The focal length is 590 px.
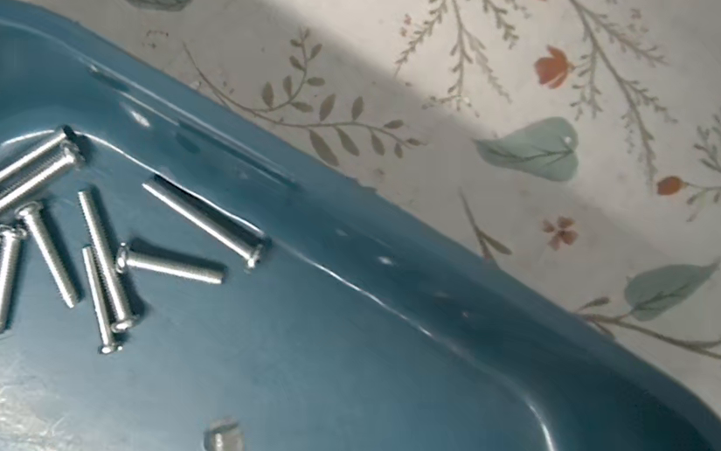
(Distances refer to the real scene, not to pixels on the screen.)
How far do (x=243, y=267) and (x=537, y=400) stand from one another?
0.104 metres

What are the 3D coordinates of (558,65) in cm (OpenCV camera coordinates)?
(6.2, -4.8, 20.8)

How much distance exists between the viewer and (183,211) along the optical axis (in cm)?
18.1

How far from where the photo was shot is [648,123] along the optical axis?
21.4 cm

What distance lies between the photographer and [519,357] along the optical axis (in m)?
0.197

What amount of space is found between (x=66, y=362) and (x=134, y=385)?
0.023 metres

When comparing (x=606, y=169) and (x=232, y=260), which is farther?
(x=606, y=169)

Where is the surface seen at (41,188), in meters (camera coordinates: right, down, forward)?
(-0.102, -0.011, 0.174)

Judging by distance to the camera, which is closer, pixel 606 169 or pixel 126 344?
pixel 126 344

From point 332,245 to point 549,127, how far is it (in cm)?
8.1

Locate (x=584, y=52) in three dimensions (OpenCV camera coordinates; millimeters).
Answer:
(70, -52, 209)

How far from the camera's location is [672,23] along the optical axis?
215 millimetres

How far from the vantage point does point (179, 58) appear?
18.5 cm

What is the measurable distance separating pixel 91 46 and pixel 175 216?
0.072 meters

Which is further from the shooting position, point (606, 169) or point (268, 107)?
point (606, 169)

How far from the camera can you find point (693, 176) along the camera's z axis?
0.217 meters

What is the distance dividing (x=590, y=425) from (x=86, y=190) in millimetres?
172

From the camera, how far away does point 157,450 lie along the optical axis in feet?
0.601

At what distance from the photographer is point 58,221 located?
17.5cm

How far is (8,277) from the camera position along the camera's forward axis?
170 millimetres

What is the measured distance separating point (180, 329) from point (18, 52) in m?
0.091
